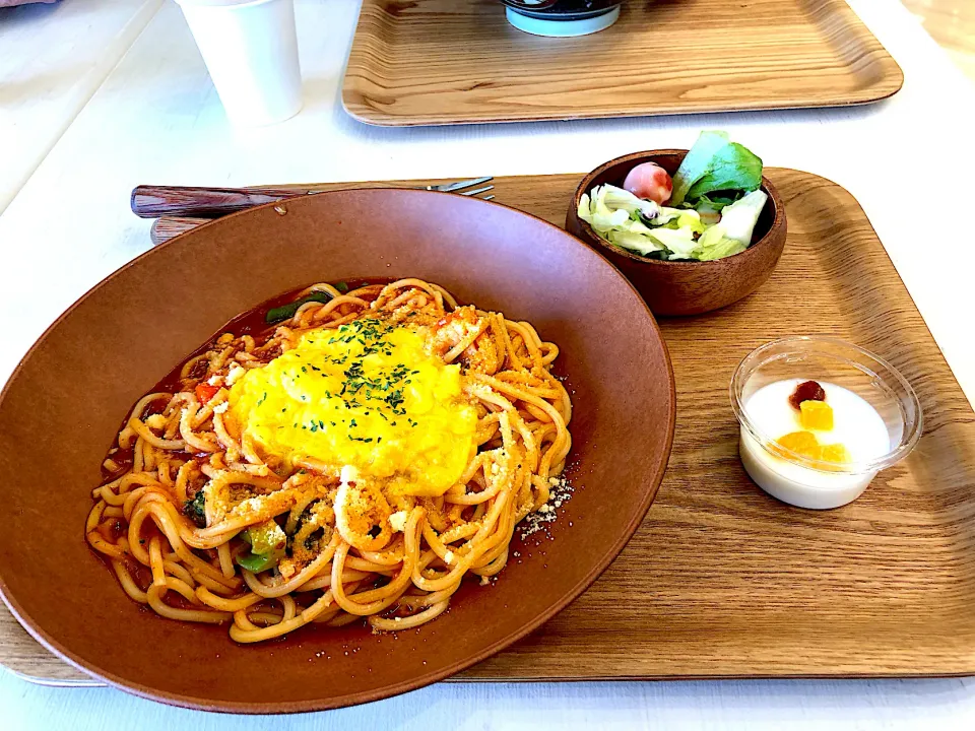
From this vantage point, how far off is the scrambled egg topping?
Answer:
It's 39.7 centimeters away.
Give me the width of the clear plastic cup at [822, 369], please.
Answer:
7.3 centimeters
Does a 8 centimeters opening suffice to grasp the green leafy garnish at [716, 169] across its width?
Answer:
yes
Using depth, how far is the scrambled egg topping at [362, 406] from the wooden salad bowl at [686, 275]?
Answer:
About 15.3 centimeters apart.
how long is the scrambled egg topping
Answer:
Looks like 9.5 centimeters.
